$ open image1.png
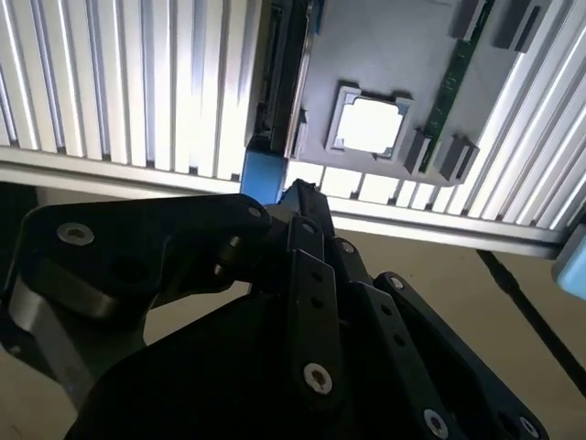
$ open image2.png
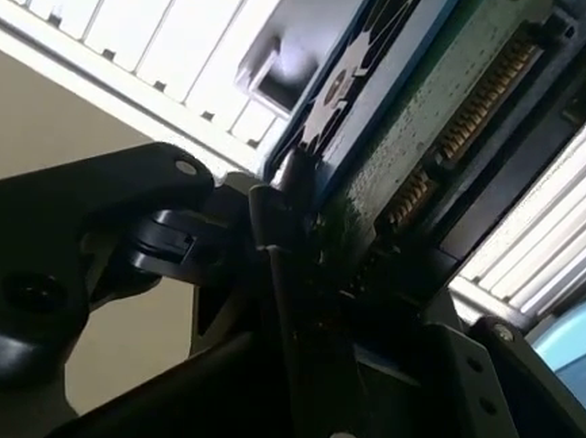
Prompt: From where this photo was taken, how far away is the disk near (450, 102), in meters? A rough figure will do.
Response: From where the picture was taken, the disk near (450, 102) is about 0.10 m away.

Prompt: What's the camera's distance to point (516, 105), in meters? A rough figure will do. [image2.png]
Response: The distance from the camera to point (516, 105) is 0.09 m.

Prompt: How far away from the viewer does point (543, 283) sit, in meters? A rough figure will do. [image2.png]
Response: The camera sees point (543, 283) at a depth of 0.48 m.

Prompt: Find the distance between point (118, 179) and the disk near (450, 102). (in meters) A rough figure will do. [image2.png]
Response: distance from point (118, 179) to the disk near (450, 102) is roughly 0.06 m

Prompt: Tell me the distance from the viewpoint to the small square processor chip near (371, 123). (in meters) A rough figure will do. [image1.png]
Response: The camera is separated from the small square processor chip near (371, 123) by 0.30 m.

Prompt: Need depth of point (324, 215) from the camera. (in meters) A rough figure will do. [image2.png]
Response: The camera sees point (324, 215) at a depth of 0.13 m.

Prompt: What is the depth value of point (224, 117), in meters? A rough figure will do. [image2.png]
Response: In camera coordinates, point (224, 117) has a depth of 0.41 m.

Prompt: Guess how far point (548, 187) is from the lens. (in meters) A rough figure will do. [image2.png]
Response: The camera depth at point (548, 187) is 0.43 m.

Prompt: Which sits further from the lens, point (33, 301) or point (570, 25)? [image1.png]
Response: Out of point (570, 25) and point (33, 301), the one further from the camera is point (570, 25).

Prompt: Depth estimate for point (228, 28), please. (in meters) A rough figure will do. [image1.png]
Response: Seen from the camera, point (228, 28) lies at a depth of 0.28 m.

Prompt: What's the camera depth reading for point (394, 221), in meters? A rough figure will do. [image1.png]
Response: From the lens, point (394, 221) is about 0.38 m away.

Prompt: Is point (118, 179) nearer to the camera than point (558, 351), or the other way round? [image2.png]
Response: Point (558, 351) and point (118, 179) differ in depth, and the closer of them is point (118, 179).

